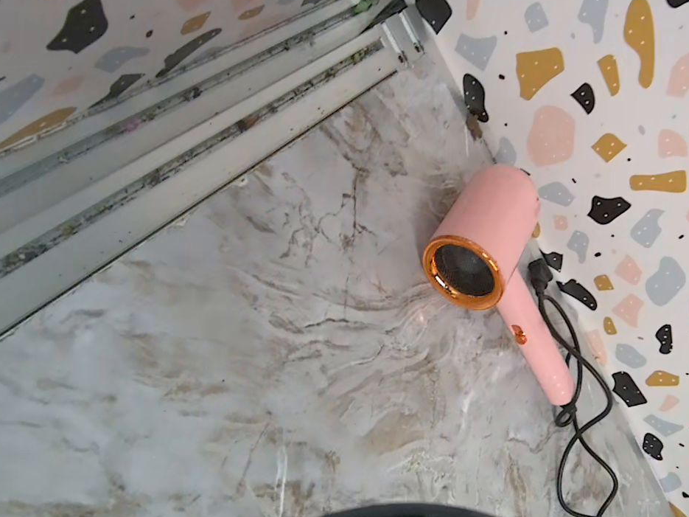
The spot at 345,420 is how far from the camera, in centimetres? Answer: The depth is 36.5 cm.
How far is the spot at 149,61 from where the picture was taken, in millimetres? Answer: Maybe 351 mm.
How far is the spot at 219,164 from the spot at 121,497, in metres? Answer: Around 0.203 m.
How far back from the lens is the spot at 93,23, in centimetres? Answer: About 27.5 cm from the camera.
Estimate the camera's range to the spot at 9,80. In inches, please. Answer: 10.7 in or so.
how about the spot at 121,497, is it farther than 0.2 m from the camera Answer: Yep.
